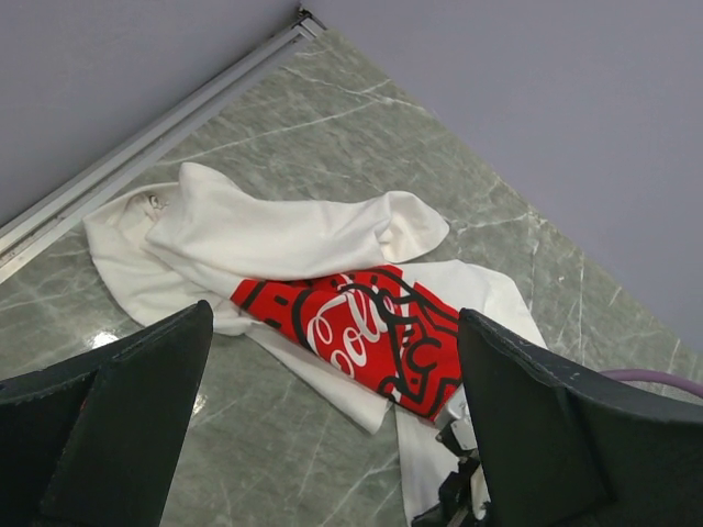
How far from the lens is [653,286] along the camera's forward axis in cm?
69.1

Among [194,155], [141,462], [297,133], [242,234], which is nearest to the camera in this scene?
[141,462]

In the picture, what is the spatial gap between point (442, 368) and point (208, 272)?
0.790 feet

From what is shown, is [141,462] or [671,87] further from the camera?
[671,87]

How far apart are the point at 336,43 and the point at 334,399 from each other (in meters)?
0.494

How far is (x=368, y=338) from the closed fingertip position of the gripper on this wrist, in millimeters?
253

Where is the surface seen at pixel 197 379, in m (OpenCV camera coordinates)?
(-0.049, 0.036, 0.136)

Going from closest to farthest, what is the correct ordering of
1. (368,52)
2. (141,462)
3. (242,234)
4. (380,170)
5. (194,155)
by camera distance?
(141,462), (242,234), (194,155), (380,170), (368,52)

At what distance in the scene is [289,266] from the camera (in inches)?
15.20

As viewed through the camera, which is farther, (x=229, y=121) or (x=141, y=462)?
(x=229, y=121)

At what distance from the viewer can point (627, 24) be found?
481 millimetres

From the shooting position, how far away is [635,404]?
0.227 feet

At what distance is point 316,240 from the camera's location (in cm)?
42.7

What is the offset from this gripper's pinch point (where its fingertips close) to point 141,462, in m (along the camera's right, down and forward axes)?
(-0.044, 0.029, -0.048)

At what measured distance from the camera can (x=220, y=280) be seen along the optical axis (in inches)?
14.12

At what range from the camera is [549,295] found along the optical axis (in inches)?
24.34

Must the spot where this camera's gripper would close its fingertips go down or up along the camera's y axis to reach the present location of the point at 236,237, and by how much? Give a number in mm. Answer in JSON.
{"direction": "up", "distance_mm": 42}

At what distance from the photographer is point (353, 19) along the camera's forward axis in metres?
0.614

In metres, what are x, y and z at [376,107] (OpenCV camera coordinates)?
(0.037, -0.223, 0.602)

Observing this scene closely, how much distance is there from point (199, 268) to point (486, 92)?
46.9 cm

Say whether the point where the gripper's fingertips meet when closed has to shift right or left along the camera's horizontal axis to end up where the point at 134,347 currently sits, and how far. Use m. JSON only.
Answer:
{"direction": "left", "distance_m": 0.045}

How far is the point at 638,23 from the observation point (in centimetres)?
47.6

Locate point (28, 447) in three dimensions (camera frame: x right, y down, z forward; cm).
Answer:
(-5.0, 2.8, 6.6)

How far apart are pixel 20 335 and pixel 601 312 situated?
0.723 meters

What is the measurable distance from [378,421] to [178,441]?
0.318m

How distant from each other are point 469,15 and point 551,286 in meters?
0.388

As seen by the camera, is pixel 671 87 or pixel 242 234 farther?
pixel 671 87
